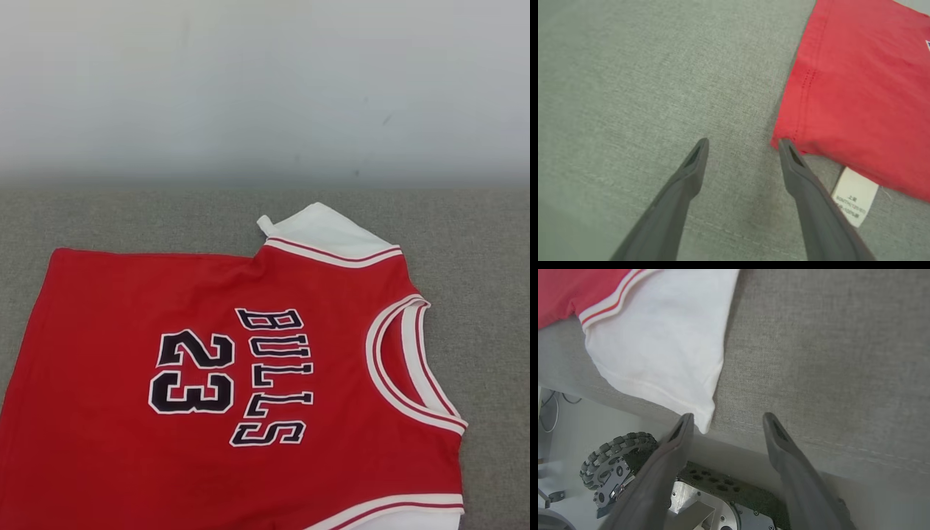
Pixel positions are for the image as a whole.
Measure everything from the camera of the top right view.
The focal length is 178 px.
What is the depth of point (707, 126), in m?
0.12
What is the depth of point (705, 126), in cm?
11.6
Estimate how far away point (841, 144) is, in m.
0.12
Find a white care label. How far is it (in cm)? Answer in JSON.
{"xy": [853, 195], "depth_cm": 11.0}
